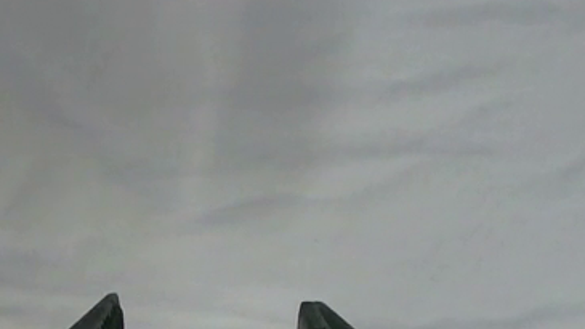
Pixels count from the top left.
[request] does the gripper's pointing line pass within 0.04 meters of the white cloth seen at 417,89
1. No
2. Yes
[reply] 1. No
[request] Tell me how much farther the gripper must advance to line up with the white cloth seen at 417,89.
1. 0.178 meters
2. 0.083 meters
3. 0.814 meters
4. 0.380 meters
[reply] 2. 0.083 meters
